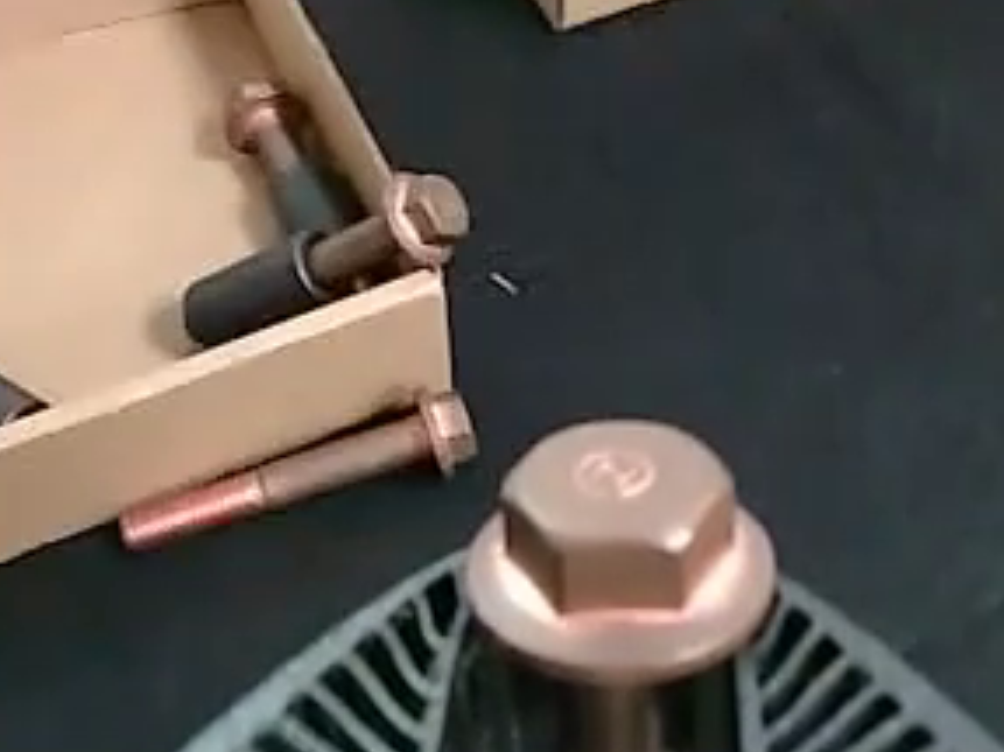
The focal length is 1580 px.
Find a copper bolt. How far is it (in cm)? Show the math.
Position in the image: (435, 428)
Endpoints: (133, 548), (471, 422)
Apparent span = √((471 − 133)² + (548 − 422)²) = 361 px
Physical span ≈ 7.3 cm
Distance = focal length × physical span ÷ apparent span = 1580 × 7.3 ÷ 361 = 32.0 cm
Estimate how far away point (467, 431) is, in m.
0.341
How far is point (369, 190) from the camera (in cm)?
36.0
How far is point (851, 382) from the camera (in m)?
0.371
